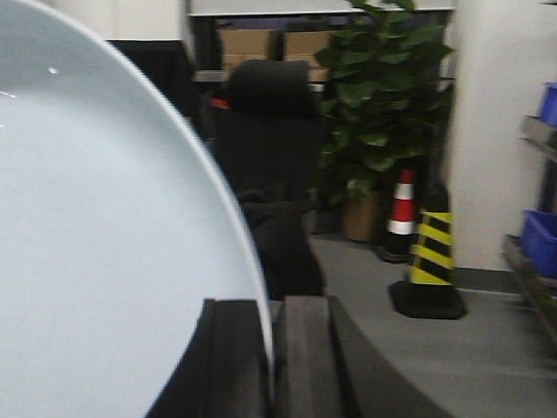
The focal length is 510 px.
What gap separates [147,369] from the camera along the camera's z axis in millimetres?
151

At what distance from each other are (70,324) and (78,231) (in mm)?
27

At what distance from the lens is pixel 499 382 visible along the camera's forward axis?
1.867 meters

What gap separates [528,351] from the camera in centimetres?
205.4

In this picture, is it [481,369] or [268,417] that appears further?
[481,369]

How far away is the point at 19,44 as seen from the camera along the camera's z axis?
0.486ft

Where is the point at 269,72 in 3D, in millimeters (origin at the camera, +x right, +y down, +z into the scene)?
(-32, -479, 1863)

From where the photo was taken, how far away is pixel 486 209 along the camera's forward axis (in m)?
2.497

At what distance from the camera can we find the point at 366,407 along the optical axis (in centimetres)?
7.6

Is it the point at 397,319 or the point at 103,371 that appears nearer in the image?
the point at 103,371

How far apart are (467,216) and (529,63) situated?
2.327 feet

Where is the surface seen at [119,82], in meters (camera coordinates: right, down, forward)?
(-0.041, -0.033, 0.139)

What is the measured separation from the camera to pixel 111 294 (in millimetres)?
152

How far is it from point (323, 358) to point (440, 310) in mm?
2328

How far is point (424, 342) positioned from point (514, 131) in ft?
3.337

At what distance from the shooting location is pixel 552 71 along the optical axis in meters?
2.311

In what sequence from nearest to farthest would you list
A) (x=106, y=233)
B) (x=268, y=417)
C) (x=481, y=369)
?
(x=268, y=417) → (x=106, y=233) → (x=481, y=369)

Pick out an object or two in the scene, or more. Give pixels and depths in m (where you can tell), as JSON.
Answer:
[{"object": "potted plant", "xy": [379, 86]}, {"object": "plate", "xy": [70, 252], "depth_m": 0.154}]
